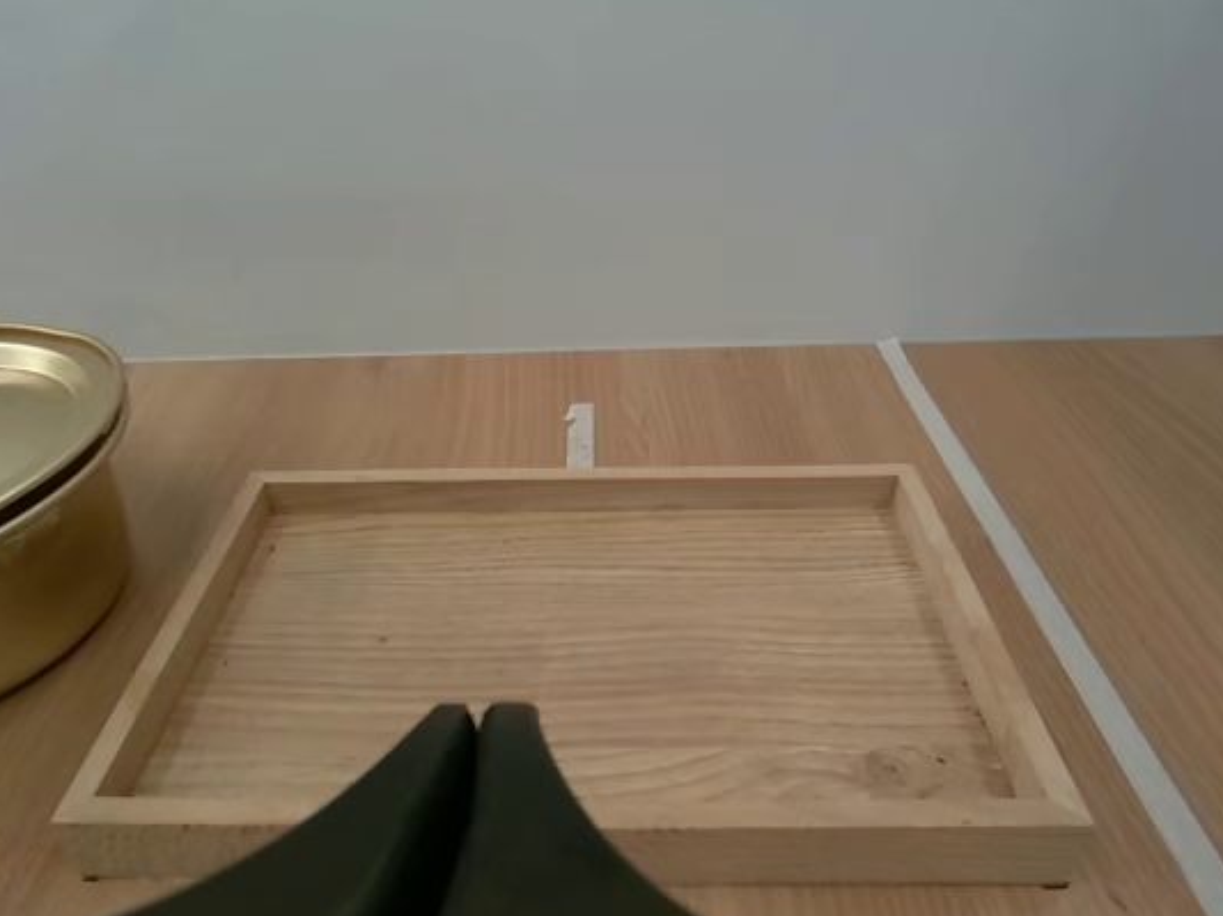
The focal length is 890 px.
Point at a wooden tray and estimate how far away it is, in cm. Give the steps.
Position in the image: (767, 671)
Endpoints: (136, 674), (1015, 674)
Span in the image = 1015 - 136 = 879 px
Physical span: about 25.9 cm
Depth = focal length * physical span / span in the image = 890 * 25.9 / 879 = 26.2 cm
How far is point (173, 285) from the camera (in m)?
0.46
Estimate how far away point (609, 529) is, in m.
0.34
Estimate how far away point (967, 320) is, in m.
0.47
